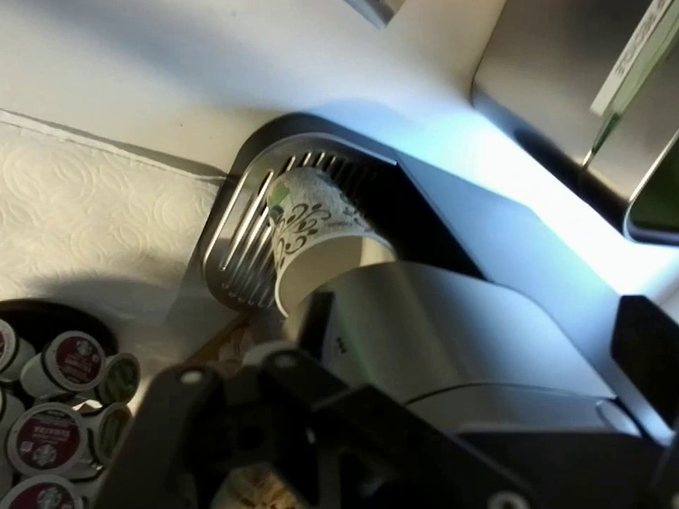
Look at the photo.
Query: the depth at the spot at pixel (322, 182)? Reply in plain English.
Result: Estimated at 0.394 m.
Query: how far between the spot at pixel (252, 39) and the spot at pixel (384, 74)
Reply in plain English.
Result: Close to 0.110 m.
Query: Measure the straight-line distance from the spot at pixel (472, 81) to the spot at pixel (3, 302). Reply in plain English.
Result: My estimate is 0.444 m.
